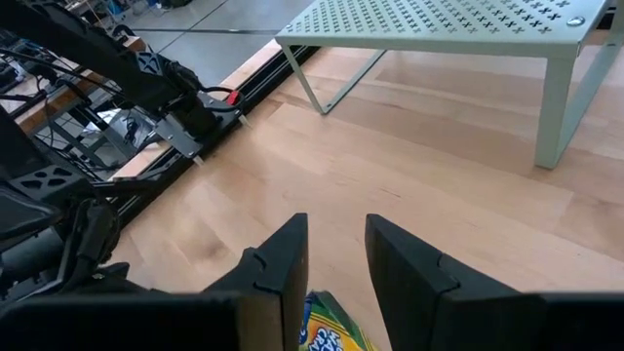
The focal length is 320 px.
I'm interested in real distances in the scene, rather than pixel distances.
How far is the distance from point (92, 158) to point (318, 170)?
7.931 feet

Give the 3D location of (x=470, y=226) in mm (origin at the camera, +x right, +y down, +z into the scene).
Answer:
(146, 48, 288)

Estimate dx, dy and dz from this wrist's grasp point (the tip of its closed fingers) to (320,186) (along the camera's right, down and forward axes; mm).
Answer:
(1, -3, 287)

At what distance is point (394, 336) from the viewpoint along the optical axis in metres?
0.081

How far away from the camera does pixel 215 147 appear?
56.0 centimetres

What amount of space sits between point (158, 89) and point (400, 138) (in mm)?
352

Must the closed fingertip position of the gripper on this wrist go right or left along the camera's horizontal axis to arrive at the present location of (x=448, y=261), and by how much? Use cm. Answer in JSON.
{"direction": "right", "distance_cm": 2.0}

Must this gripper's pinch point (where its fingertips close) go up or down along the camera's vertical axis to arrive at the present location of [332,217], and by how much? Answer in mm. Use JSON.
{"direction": "down", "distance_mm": 31}

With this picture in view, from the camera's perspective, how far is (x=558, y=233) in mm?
254

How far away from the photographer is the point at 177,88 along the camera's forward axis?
1.595 feet

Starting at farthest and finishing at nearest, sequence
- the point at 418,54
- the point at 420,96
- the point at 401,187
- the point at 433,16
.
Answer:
the point at 418,54, the point at 420,96, the point at 401,187, the point at 433,16

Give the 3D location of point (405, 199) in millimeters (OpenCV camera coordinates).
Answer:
(100, 27, 335)

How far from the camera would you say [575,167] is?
0.929ft

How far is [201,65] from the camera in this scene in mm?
3187

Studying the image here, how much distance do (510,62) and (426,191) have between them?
0.726 ft

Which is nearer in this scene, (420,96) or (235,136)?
(420,96)

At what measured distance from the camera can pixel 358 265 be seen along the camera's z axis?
308 millimetres

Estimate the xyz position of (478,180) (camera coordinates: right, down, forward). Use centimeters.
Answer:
(16.7, 0.7, 31.3)

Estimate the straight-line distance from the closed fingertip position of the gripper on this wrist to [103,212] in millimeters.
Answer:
225

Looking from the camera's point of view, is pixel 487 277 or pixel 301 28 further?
pixel 301 28

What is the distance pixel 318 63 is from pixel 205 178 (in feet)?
0.998

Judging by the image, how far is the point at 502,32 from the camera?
0.752 ft

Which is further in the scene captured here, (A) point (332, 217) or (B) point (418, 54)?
(B) point (418, 54)

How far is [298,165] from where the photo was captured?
43.8cm

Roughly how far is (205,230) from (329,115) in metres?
0.245

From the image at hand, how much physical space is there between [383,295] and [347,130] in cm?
37.2

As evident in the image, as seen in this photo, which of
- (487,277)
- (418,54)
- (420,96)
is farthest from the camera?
(418,54)
